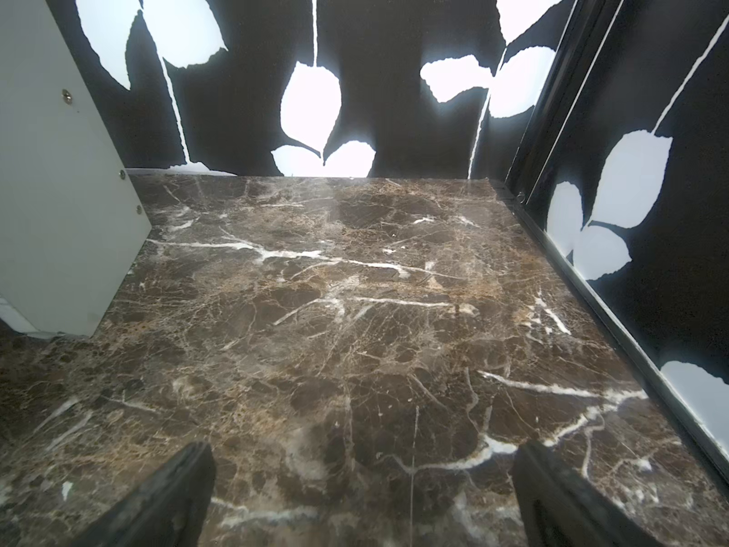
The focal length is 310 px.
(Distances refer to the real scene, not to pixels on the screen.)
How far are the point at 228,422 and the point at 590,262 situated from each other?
1.300 feet

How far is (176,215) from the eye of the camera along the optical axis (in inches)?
12.61

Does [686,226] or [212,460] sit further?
[686,226]

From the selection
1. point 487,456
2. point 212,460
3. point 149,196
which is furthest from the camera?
point 149,196

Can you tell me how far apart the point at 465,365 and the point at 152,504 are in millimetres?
197

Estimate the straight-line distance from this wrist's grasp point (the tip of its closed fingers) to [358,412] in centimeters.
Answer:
10.3

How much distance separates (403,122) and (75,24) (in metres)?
0.360

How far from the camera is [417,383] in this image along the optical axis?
0.686ft

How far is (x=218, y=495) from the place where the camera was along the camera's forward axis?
156 mm

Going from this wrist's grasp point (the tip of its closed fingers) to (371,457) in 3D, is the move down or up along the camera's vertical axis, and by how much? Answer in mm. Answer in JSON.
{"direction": "down", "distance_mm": 46}

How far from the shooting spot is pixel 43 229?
0.553 feet

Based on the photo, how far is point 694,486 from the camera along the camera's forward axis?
0.178m

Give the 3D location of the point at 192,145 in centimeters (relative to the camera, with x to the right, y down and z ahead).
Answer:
(-22.4, -15.4, 39.8)

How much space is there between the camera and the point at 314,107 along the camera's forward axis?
380 mm

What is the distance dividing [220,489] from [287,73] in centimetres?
37.7

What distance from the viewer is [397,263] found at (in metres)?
0.294

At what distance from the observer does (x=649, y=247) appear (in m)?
0.297

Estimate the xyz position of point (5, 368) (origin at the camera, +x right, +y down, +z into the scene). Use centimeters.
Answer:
(-23.4, 5.8, 19.4)

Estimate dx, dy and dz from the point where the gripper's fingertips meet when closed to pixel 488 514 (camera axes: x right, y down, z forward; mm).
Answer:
(66, 66, 66)

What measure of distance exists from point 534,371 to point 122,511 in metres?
0.238

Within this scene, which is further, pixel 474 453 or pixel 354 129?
pixel 354 129

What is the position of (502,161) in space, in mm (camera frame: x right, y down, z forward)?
(195, -147, 440)

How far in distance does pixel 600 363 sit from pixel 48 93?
39.9 centimetres

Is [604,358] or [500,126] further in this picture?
[500,126]

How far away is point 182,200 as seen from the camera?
341mm

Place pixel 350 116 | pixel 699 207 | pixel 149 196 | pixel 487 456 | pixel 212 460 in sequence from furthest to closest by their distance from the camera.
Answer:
pixel 350 116, pixel 149 196, pixel 699 207, pixel 487 456, pixel 212 460

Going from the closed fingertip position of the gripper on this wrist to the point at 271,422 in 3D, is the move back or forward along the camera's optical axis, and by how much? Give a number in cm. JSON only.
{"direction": "forward", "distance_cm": 9.0}
